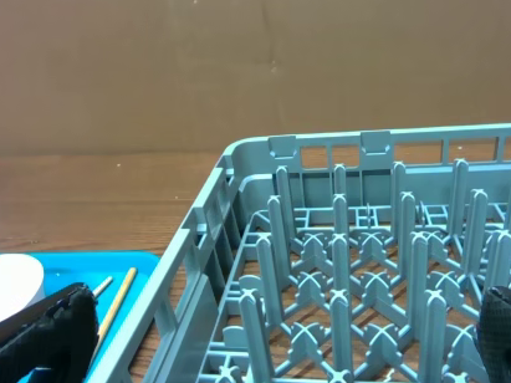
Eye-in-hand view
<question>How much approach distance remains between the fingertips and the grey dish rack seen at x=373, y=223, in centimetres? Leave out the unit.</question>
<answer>28.2</answer>
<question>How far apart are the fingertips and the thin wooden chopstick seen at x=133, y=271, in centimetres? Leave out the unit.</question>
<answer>34.7</answer>
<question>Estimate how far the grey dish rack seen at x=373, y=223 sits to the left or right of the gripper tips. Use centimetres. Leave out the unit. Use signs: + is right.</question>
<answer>8.9</answer>
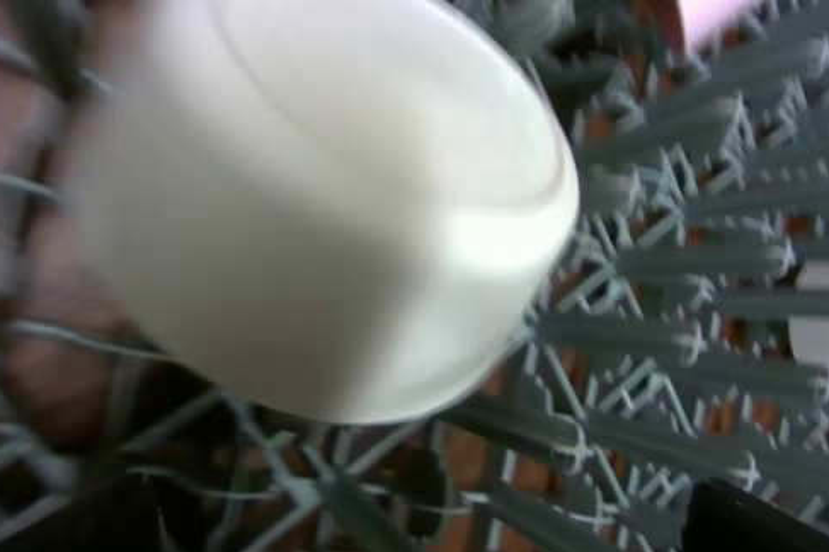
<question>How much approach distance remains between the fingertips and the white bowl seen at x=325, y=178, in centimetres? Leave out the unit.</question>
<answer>1.6</answer>
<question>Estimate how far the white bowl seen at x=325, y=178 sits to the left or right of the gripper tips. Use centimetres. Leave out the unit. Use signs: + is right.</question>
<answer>-1.5</answer>
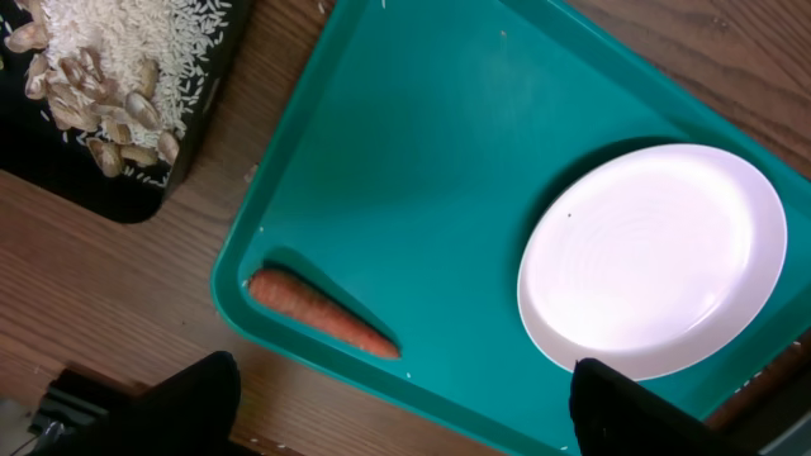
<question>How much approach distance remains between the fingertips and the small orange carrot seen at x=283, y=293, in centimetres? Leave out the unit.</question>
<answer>16.4</answer>
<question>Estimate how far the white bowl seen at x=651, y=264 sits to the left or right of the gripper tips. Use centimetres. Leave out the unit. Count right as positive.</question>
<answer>18.4</answer>
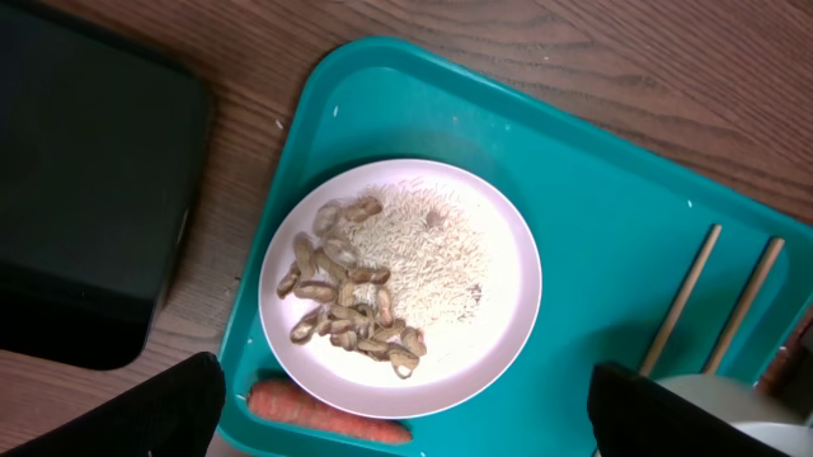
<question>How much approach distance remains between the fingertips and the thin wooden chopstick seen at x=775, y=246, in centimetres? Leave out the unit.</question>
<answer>20.6</answer>
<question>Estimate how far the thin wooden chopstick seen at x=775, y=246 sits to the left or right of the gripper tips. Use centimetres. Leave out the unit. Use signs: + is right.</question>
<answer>28.4</answer>
